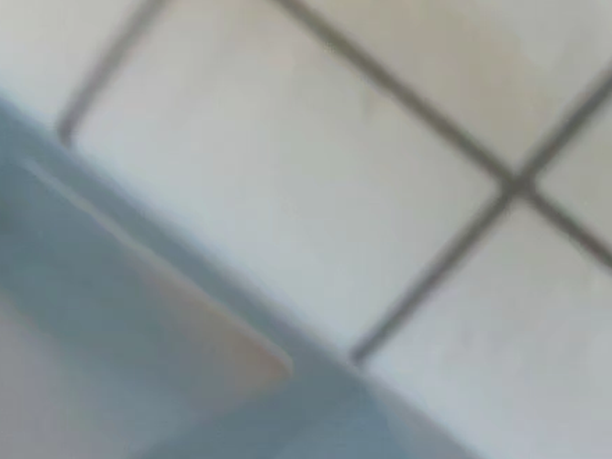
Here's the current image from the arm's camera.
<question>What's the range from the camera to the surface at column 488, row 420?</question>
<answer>16.8 centimeters</answer>
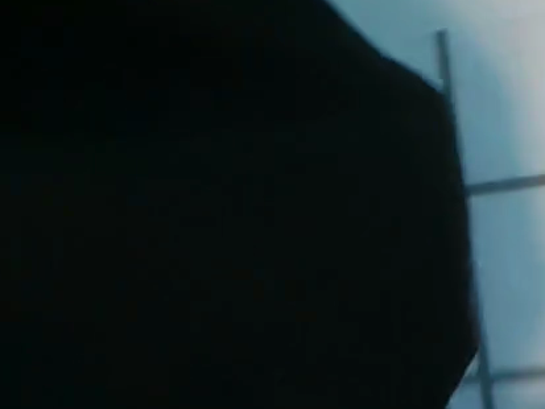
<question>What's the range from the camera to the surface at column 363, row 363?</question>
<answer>19.3 centimeters</answer>
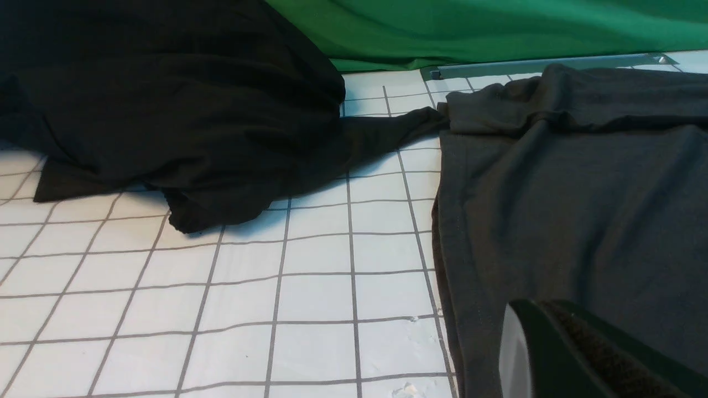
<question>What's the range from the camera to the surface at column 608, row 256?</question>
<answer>32.2 centimeters</answer>
